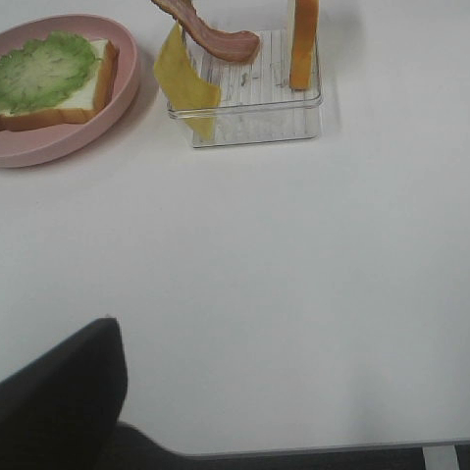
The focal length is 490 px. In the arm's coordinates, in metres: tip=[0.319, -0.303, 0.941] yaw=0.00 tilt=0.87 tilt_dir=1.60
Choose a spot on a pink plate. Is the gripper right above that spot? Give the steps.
Pink plate: pixel (33, 146)
Spot straight below the gripper: (304, 430)
Offset right in the image ≈ -0.251 m
Offset up in the image ≈ 0.250 m
Image right, in the arm's axes = (cos(yaw), sin(yaw)) = (cos(0.00), sin(0.00)) = (1.000, 0.000)
Image up, in the arm's axes = (-sin(yaw), cos(yaw)) = (0.000, 1.000)
Move = offset right × image right + offset up × image up = -0.251 × (1.000, 0.000) + 0.250 × (0.000, 1.000) = (-0.251, 0.250) m
Target = tip + move = (0.319, -0.303) + (-0.251, 0.250) = (0.068, -0.053) m
Length of the move = √((-0.251)² + 0.250²) = 0.354 m
Lined up (within 0.02 m)? 0.354 ≥ 0.02, so no
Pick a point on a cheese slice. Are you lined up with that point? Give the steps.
Cheese slice: pixel (297, 26)
Spot straight below the gripper: (304, 430)
Offset right in the image ≈ -0.004 m
Offset up in the image ≈ 0.321 m
Image right, in the arm's axes = (cos(yaw), sin(yaw)) = (cos(0.00), sin(0.00)) = (1.000, 0.000)
Image up, in the arm's axes = (-sin(yaw), cos(yaw)) = (0.000, 1.000)
Move = offset right × image right + offset up × image up = -0.004 × (1.000, 0.000) + 0.321 × (0.000, 1.000) = (-0.004, 0.321) m
Target = tip + move = (0.319, -0.303) + (-0.004, 0.321) = (0.315, 0.018) m
Length of the move = √((-0.004)² + 0.321²) = 0.321 m
Lined up (within 0.02 m)? 0.321 ≥ 0.02, so no
